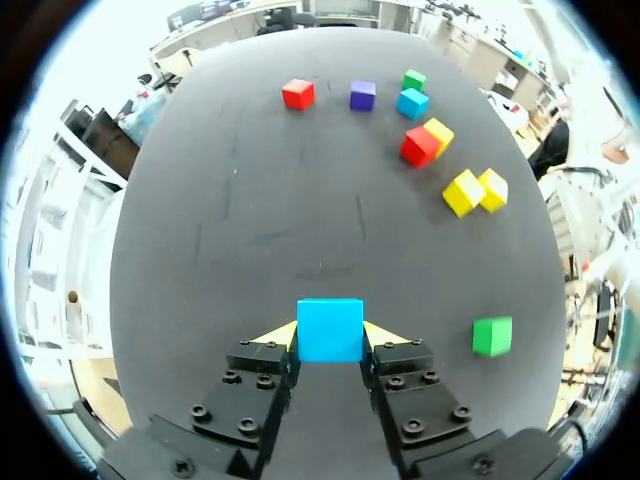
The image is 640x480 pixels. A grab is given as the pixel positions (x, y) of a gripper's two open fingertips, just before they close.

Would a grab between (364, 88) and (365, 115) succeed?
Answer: Yes

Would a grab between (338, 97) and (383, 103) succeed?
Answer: Yes

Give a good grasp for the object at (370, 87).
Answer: [[341, 98], [380, 103]]

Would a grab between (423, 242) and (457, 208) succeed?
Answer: No

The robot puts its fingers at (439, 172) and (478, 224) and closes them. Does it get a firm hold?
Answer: Yes

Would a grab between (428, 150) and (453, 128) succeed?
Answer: No

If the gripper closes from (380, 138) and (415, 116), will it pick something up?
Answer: No

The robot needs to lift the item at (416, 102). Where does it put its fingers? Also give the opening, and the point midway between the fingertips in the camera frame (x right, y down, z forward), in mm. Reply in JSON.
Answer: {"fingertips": [[394, 99], [421, 120]], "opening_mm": 52, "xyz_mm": [106, -184, 229]}

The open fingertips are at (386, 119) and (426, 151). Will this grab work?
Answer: No

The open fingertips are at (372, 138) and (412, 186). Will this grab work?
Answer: No

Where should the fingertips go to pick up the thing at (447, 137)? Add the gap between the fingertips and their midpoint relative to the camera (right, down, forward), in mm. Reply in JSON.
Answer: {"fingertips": [[405, 122], [447, 174]], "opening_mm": 86, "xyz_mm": [113, -115, 210]}

